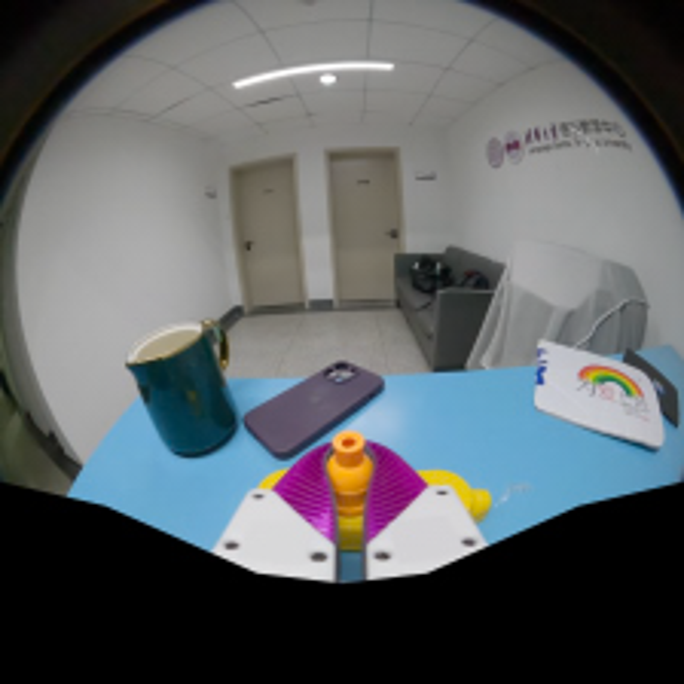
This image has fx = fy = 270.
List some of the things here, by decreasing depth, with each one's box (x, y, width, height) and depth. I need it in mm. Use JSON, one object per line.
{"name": "beige door", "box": [232, 159, 73, 149], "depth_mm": 3217}
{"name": "beige door", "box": [330, 153, 73, 149], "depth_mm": 2961}
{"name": "black bag", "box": [412, 256, 40, 37], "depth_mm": 2368}
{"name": "black bag", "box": [458, 272, 31, 18], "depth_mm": 1897}
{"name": "gray sofa", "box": [394, 247, 110, 122], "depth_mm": 1550}
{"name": "purple smartphone", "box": [244, 360, 141, 98], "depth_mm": 269}
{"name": "dark green mug", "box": [125, 321, 113, 134], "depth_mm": 194}

